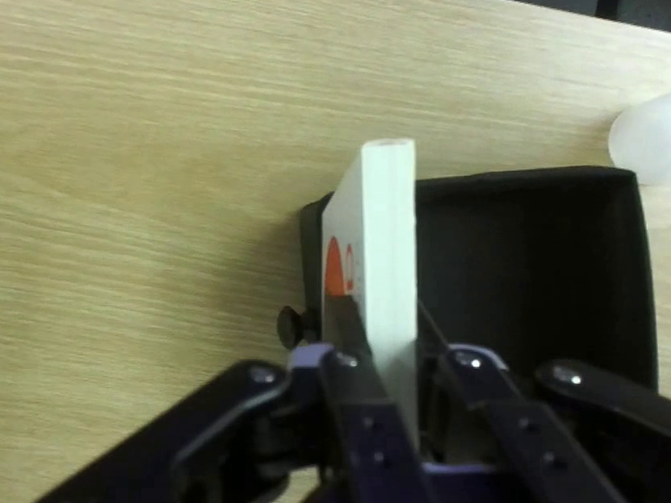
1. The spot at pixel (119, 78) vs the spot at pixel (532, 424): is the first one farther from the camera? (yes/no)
Yes
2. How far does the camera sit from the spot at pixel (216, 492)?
Roughly 4.0 inches from the viewpoint.
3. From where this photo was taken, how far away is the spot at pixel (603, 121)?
The spot at pixel (603, 121) sits about 15.5 inches away.
